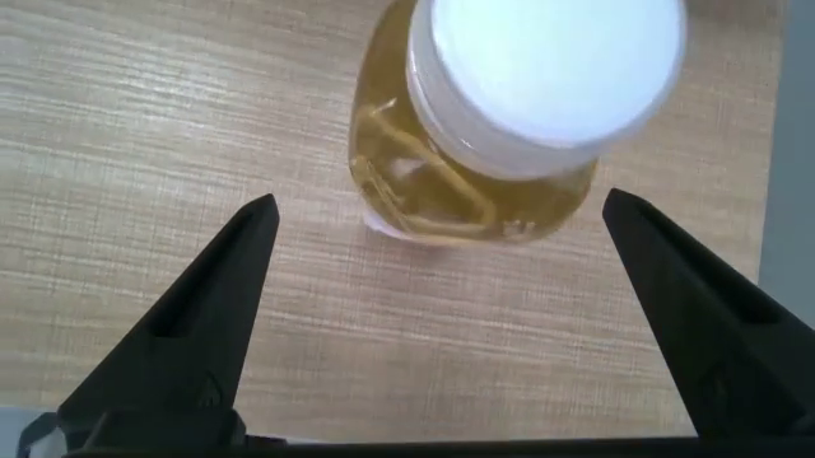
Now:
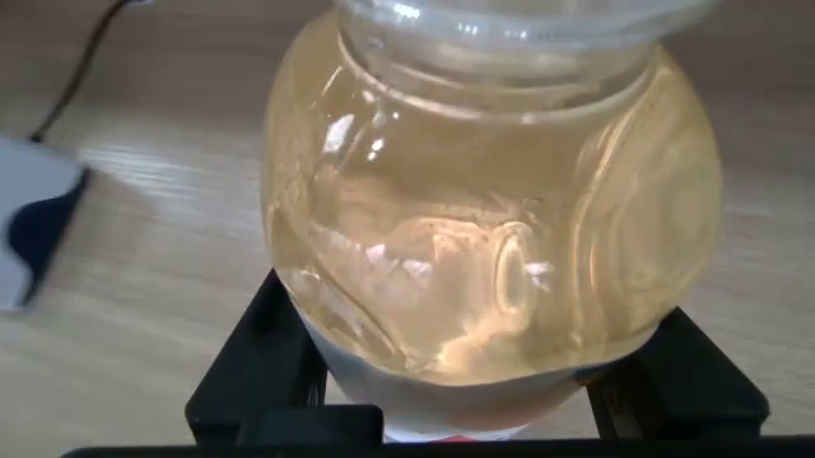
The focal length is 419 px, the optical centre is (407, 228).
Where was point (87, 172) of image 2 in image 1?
out of view
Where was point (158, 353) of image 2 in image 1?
out of view
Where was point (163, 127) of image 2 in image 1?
out of view
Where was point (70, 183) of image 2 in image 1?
out of view
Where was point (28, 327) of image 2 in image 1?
out of view
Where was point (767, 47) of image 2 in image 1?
out of view
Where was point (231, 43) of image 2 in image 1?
out of view
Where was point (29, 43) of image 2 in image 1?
out of view
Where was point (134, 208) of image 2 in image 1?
out of view
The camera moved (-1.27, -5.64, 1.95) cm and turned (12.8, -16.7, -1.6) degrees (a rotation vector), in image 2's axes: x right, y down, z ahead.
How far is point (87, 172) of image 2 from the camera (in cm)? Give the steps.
Same point in image 1: out of view, so can't triangulate
Estimated depth: about 31.6 cm
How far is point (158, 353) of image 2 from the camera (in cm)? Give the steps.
Same point in image 1: out of view, so can't triangulate
Estimated depth: about 26.1 cm
